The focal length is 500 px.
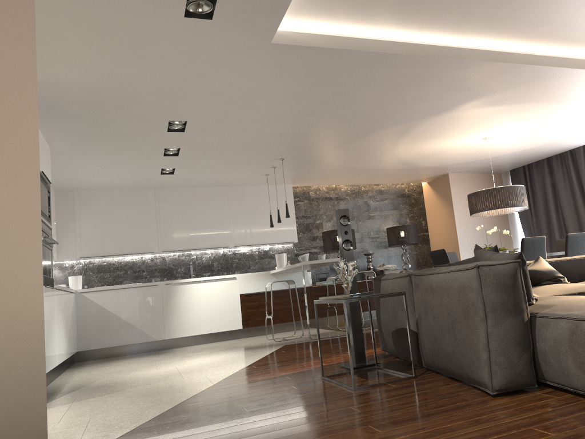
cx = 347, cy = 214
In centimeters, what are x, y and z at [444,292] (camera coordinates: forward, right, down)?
(299, 58, 46)

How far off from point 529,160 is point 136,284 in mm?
6941

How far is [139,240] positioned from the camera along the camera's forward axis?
780cm

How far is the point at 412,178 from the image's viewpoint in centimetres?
955

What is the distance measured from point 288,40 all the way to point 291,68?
435mm

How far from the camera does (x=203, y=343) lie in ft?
25.0

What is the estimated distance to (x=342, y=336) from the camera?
6372 mm

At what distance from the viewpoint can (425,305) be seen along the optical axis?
3.28m

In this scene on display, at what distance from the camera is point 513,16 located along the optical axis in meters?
4.18

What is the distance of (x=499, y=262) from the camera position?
270 cm

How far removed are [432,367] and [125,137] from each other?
4115 mm

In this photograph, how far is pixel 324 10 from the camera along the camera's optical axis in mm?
3757

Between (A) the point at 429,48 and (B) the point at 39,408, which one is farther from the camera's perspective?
(A) the point at 429,48

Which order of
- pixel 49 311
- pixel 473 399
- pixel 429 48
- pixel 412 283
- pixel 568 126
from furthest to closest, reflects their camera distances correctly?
pixel 568 126 → pixel 49 311 → pixel 429 48 → pixel 412 283 → pixel 473 399

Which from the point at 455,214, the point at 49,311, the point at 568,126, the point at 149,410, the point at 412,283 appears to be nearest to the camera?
the point at 149,410

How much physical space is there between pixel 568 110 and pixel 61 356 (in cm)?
666

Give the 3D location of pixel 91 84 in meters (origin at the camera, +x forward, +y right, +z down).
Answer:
(4.12, -2.10, -1.07)

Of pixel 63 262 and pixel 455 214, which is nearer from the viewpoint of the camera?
pixel 63 262

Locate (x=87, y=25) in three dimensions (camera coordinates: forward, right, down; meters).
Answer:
(3.27, -1.69, -1.23)

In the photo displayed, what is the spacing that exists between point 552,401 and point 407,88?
3398 millimetres

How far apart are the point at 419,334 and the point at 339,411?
3.23 ft

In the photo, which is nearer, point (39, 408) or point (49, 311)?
point (39, 408)

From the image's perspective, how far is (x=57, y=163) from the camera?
242 inches
